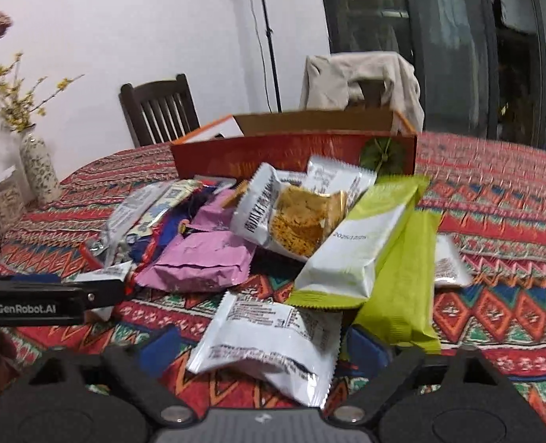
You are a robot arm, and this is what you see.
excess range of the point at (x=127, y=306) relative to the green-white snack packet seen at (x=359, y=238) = 30 mm.
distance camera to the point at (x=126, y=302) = 209 mm.
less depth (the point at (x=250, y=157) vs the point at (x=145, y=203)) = The point at (x=145, y=203).
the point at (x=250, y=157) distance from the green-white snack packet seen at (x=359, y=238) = 228 mm.
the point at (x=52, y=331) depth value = 182 mm.
